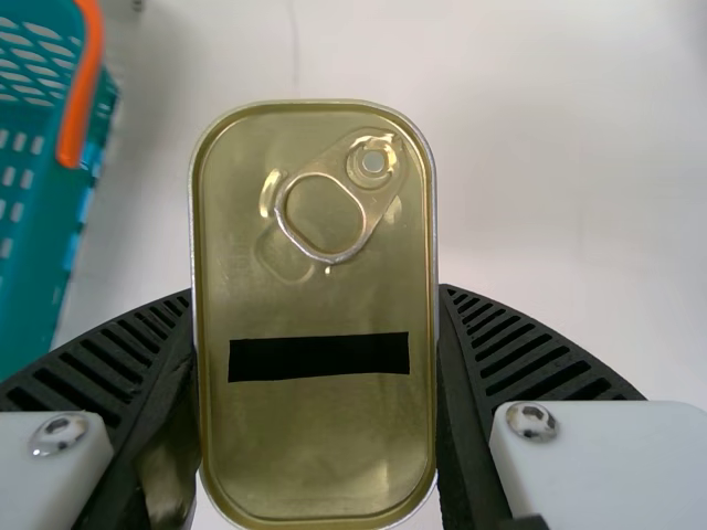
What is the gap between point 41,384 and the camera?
7.7cm

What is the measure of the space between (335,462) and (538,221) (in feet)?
0.92

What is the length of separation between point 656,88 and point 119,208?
43.2 centimetres

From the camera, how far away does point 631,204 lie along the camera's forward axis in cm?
33.6

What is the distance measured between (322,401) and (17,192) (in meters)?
0.32

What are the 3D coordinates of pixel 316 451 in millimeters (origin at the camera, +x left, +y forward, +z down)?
(9, 98, 44)

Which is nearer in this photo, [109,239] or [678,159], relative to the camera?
[109,239]

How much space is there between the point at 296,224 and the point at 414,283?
0.101ft

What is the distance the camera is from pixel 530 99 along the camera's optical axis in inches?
13.43

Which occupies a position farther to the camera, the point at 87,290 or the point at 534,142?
the point at 534,142

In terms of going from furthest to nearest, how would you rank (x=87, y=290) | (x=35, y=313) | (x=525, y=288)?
1. (x=525, y=288)
2. (x=87, y=290)
3. (x=35, y=313)

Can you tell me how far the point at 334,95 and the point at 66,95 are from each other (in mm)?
173

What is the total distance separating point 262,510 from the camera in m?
0.10

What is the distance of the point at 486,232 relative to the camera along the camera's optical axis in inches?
12.64

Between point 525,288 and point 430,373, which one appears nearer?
point 430,373

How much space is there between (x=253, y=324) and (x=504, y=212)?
0.882ft

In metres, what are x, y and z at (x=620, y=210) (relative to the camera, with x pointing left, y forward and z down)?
(-0.209, 0.335, -0.037)

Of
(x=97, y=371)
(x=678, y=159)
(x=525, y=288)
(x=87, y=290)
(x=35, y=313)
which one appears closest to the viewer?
(x=97, y=371)

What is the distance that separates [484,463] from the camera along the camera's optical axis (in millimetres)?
67

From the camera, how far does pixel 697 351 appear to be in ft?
1.06

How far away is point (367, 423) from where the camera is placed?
0.326ft

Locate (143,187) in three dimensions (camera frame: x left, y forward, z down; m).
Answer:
(0.148, 0.302, -0.050)

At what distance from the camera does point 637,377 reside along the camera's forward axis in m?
0.32
